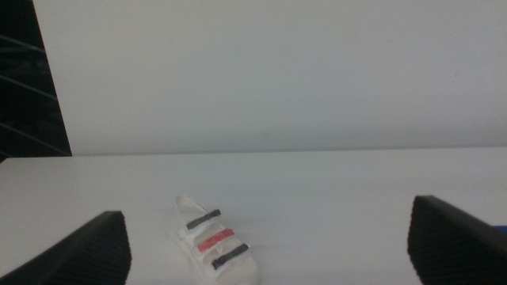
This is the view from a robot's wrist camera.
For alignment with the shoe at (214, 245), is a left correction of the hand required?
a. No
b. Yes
b.
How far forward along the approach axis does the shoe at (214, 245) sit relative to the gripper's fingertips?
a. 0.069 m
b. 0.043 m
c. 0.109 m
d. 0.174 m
d.
